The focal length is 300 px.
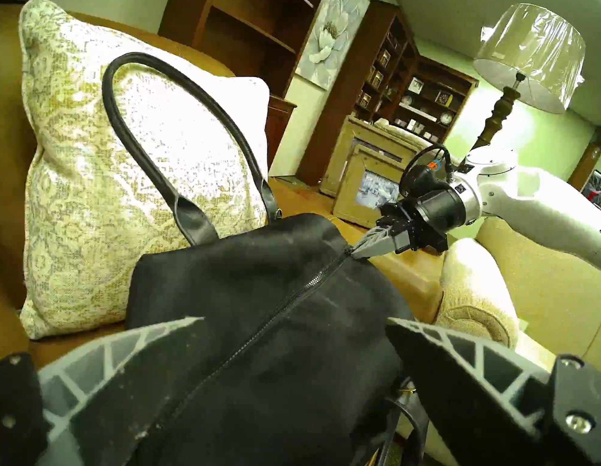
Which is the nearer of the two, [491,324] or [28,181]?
[28,181]

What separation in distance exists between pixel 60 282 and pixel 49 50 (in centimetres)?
27.2

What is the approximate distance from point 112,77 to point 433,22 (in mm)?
4455

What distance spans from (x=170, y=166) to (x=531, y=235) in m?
0.516

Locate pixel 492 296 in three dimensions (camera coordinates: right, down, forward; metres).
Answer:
(0.560, 0.182, 0.808)

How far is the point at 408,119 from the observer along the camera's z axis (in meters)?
4.295

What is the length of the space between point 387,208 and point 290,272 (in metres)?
0.249

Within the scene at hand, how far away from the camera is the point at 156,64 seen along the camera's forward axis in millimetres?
337

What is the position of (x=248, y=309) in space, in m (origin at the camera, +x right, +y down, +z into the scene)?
(-0.040, 0.059, 0.223)

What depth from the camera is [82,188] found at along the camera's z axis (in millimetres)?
304

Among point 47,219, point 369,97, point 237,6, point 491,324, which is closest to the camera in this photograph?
point 47,219

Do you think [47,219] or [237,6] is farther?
[237,6]

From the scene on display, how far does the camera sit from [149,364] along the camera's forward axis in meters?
0.079

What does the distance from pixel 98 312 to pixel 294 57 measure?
2.172 meters

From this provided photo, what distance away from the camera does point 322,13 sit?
2.377 meters

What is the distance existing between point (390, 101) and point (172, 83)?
14.544 ft

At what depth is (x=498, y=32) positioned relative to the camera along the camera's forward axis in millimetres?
857

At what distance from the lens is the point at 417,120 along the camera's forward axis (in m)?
4.253

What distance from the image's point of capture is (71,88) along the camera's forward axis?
0.907 feet

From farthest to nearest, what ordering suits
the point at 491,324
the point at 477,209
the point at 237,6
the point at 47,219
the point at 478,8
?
the point at 478,8 → the point at 237,6 → the point at 491,324 → the point at 477,209 → the point at 47,219

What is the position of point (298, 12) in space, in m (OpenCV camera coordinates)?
(-0.009, -1.564, 1.950)

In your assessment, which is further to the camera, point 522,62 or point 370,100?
point 370,100

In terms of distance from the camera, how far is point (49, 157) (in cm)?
29.6
